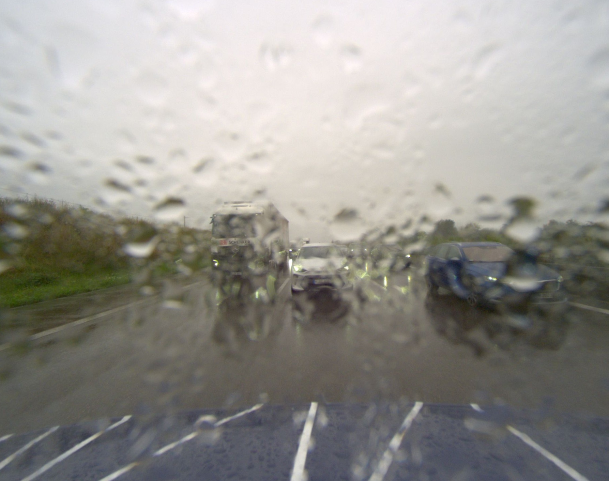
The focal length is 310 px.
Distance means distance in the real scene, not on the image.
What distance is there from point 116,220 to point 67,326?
72.5 feet

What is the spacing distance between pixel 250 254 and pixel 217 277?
71.0 inches

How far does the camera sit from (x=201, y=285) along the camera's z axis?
1374 cm

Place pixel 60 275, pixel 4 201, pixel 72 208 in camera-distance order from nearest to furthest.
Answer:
pixel 60 275 → pixel 4 201 → pixel 72 208

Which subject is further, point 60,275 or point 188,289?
point 60,275

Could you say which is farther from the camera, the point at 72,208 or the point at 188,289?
the point at 72,208

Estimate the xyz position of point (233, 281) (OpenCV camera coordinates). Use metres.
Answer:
(-3.22, 1.90, 14.31)

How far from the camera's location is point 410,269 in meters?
17.8

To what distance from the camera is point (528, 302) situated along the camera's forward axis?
599cm

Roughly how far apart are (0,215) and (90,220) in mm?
7407

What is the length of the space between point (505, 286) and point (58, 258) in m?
19.6

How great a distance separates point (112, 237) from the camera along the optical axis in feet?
72.9

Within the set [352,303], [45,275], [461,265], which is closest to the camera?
[461,265]

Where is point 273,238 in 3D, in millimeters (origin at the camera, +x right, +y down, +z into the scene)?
(-1738, -110, 17735)

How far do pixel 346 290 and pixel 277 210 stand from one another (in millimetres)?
12129

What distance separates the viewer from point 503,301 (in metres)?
6.12

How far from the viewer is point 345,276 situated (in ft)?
30.1

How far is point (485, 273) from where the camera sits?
262 inches

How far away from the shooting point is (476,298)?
6579mm

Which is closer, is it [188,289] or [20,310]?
[20,310]

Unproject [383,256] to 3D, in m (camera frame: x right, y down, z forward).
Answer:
(4.96, 1.02, 19.06)

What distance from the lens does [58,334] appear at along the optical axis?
6.46m

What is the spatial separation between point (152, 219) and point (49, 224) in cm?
1817
